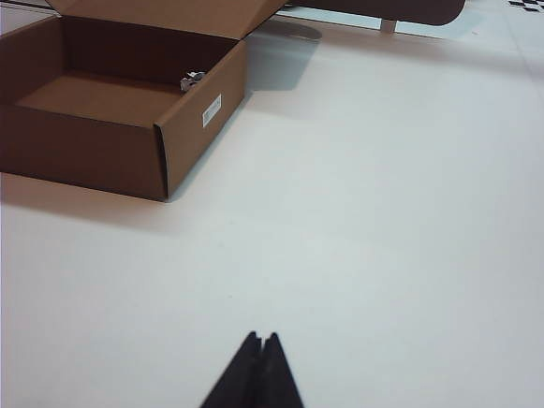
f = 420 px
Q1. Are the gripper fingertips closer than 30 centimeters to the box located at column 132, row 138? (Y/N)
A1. Y

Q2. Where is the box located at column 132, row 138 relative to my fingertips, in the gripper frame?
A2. 10.8 centimeters to the left, 3.8 centimeters down, 19.1 centimeters forward

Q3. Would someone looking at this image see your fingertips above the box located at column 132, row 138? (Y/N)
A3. N

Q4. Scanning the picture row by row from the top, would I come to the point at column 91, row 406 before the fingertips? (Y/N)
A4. N

